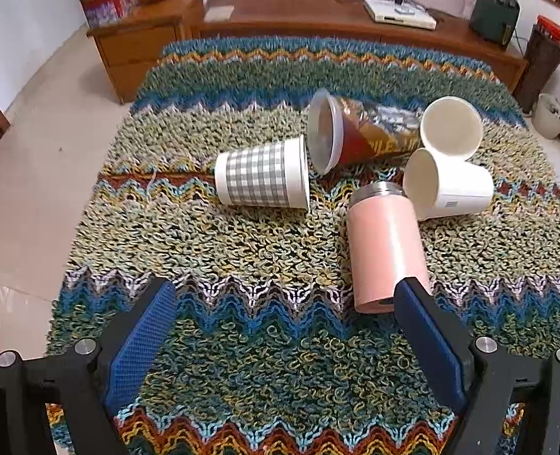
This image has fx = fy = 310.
> How far off is point <105, 149> from whoever took this picture?
[A] 174.2 cm [B] 243.9 cm [C] 88.8 cm [D] 124.4 cm
[D]
> Depth of point <273, 371> from the viewer?
[A] 57.2 cm [B] 24.1 cm [C] 37.2 cm
[B]
> Find the distance between point <147, 144> and the camera.
[A] 36.7 cm [B] 55.5 cm
[A]
> Check which of point <143, 231> and point <502, 23> is farther from the camera.
[A] point <143, 231> [B] point <502, 23>
[B]
